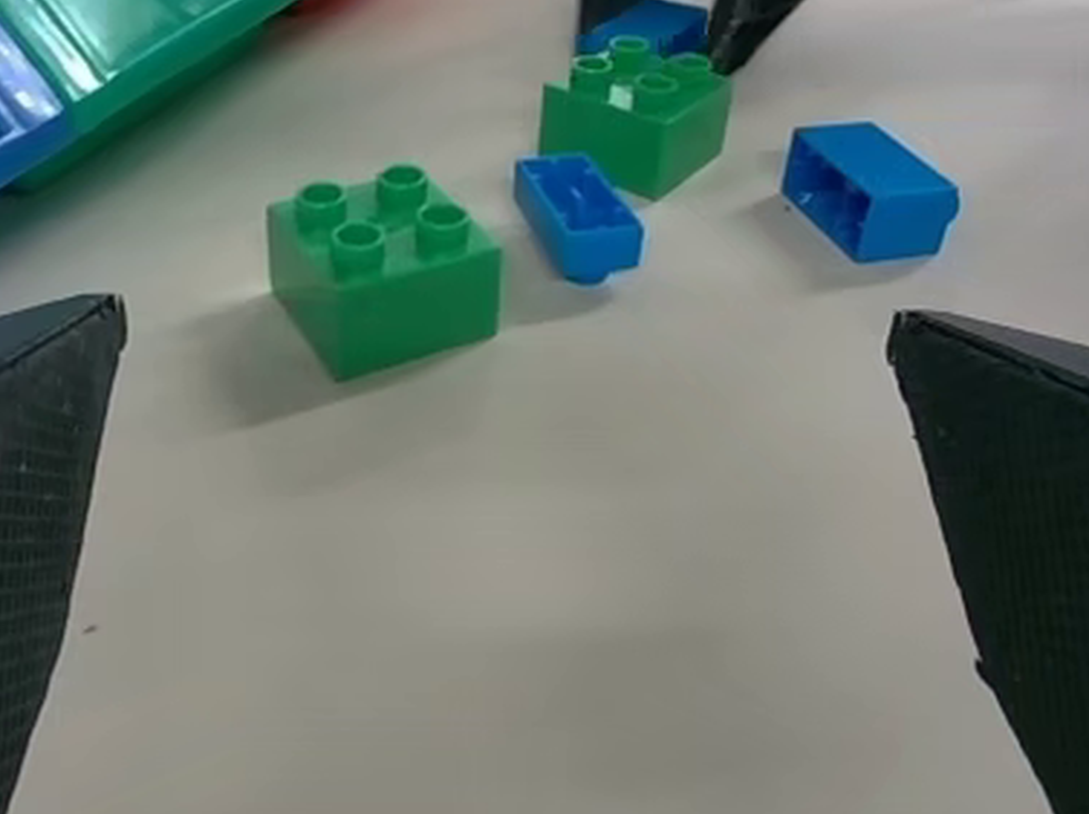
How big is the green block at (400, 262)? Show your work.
Physical size ≈ 4.1 cm
Opposite edges: (278, 298), (486, 237)
Apparent size = √((486 − 278)² + (298 − 237)²) = 217 px
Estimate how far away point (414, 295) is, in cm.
19.2
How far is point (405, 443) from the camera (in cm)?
18.1
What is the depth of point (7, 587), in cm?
7.4
